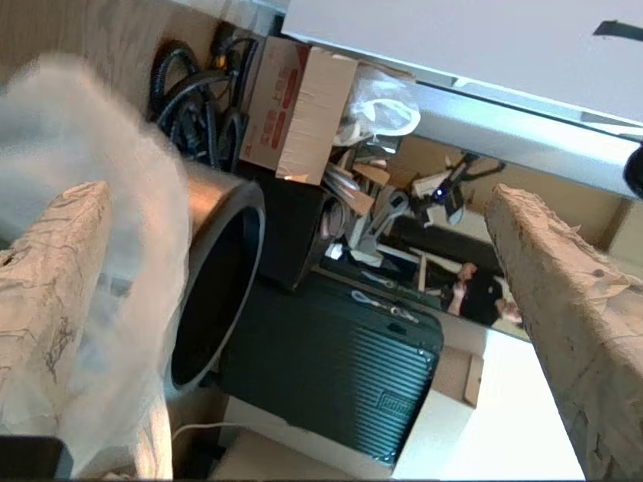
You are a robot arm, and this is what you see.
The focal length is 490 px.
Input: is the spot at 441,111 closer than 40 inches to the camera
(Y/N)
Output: N.
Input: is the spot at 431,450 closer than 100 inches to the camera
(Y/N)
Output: Y.
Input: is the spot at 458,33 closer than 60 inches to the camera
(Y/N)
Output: Y.
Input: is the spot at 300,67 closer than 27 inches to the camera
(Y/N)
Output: N.
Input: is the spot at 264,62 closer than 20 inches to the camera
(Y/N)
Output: N.
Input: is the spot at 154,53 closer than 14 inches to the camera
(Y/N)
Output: N.
